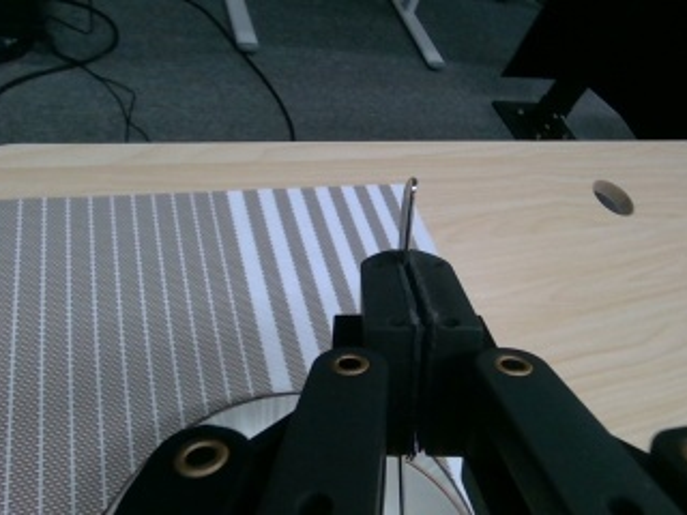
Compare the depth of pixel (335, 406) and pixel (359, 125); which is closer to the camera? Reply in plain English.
I'd say pixel (335, 406).
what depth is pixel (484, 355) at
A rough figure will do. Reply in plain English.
Pixel (484, 355) sits about 7 centimetres away.
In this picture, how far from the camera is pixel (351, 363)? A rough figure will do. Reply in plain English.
Roughly 7 centimetres from the viewpoint.
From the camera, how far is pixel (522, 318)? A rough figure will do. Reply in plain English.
Roughly 35 centimetres from the viewpoint.
